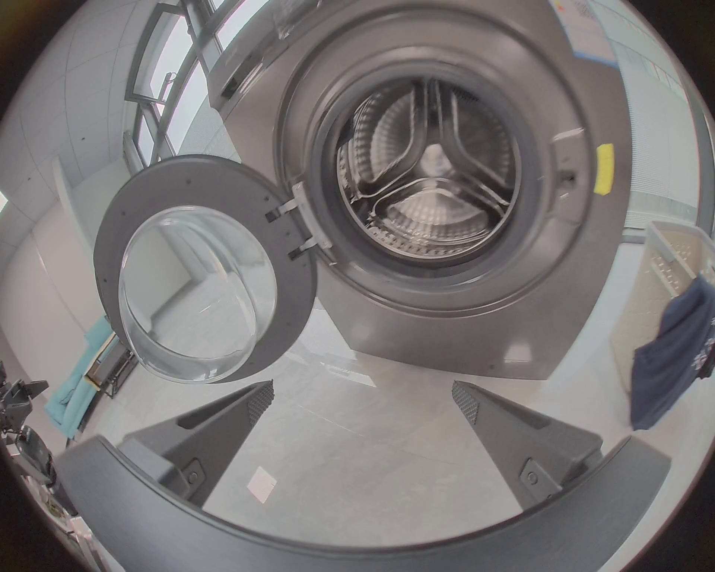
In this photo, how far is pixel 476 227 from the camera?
47.2 cm

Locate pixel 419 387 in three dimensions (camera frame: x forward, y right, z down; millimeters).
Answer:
(481, 168, 277)

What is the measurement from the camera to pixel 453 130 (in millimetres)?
347

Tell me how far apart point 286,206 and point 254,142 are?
0.455ft

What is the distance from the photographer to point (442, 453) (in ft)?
1.071

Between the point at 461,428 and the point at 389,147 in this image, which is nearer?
the point at 461,428

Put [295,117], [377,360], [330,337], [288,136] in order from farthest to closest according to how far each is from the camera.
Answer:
[330,337] → [377,360] → [288,136] → [295,117]

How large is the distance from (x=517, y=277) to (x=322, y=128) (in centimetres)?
34.6

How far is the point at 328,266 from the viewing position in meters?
0.410

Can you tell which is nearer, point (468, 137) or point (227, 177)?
point (227, 177)

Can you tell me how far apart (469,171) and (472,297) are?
323 mm

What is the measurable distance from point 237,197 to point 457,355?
0.539 m

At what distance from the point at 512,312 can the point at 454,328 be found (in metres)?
0.114

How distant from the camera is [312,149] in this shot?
24.7cm

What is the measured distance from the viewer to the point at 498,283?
0.839 ft

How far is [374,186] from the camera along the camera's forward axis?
0.543 meters

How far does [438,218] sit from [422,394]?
0.487m

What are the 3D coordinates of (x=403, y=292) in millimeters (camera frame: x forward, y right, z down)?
(359, 85, 12)

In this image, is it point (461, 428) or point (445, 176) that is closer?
point (461, 428)

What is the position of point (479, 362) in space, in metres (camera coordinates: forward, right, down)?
(0.388, 0.280, 0.177)

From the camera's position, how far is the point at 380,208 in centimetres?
57.8

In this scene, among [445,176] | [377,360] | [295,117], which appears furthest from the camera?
[377,360]

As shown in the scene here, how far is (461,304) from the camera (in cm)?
31.0
